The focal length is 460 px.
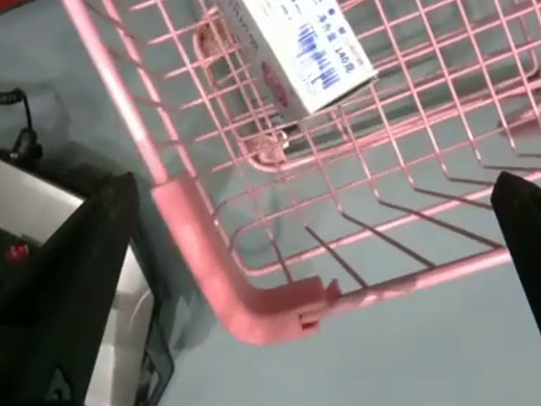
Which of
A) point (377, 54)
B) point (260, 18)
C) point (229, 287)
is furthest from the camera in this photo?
point (377, 54)

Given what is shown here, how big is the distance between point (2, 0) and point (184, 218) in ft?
2.73

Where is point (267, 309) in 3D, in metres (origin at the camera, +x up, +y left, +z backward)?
(-0.045, 0.002, -0.195)

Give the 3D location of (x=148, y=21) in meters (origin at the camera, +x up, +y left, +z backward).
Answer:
(0.339, 0.231, -0.872)

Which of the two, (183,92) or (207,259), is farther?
(183,92)

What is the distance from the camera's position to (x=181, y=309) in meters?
0.94

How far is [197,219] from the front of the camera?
0.650ft

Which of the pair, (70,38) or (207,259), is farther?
(70,38)

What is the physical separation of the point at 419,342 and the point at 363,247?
0.753ft

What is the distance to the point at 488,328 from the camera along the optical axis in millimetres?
915

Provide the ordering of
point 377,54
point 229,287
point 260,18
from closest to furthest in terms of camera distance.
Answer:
1. point 229,287
2. point 260,18
3. point 377,54

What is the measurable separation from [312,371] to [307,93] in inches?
32.12

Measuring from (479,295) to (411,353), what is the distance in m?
0.18

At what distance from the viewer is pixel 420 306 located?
3.004 feet

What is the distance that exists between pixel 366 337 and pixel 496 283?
276 mm

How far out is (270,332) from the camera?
19.1 cm

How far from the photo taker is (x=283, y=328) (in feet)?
0.62

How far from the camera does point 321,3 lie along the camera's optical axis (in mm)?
248

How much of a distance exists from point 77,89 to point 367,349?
770 millimetres

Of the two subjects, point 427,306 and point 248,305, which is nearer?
point 248,305

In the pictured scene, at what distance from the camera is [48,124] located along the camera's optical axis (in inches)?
35.93

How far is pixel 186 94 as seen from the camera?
0.87 m

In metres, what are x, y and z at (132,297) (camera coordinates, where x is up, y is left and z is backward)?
(-0.152, 0.224, -0.746)
